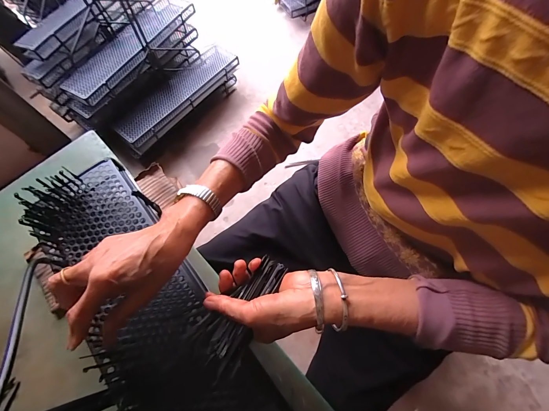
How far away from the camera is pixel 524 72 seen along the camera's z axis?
14.9cm

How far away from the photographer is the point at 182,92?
1.25 metres

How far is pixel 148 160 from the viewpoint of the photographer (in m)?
1.21

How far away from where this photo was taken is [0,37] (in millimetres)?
1377

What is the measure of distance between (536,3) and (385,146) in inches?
7.71

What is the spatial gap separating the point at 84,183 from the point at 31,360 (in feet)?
0.90

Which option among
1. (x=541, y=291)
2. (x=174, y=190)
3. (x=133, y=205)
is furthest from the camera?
(x=174, y=190)

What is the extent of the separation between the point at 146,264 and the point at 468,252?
0.32m

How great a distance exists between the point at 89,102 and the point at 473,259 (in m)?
1.21

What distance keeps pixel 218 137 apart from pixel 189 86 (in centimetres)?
26.5

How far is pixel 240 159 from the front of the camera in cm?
35.4

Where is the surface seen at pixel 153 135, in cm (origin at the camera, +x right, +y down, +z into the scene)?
(-49.8, -29.1, 114.1)

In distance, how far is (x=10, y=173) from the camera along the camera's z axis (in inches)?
49.08

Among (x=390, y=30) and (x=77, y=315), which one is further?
(x=77, y=315)

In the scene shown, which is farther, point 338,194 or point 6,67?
point 6,67

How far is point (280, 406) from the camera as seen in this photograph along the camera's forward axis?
0.32 m

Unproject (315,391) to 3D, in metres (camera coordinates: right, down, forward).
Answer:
(0.057, 0.258, 0.383)

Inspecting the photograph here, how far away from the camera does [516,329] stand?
0.825 ft

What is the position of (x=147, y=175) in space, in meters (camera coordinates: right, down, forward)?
(-0.239, -0.056, 0.519)

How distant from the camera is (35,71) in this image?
108.2 cm

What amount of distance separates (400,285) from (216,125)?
120.9cm

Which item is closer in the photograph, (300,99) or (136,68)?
(300,99)

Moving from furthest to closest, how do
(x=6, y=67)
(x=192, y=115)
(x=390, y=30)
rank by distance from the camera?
(x=6, y=67) → (x=192, y=115) → (x=390, y=30)
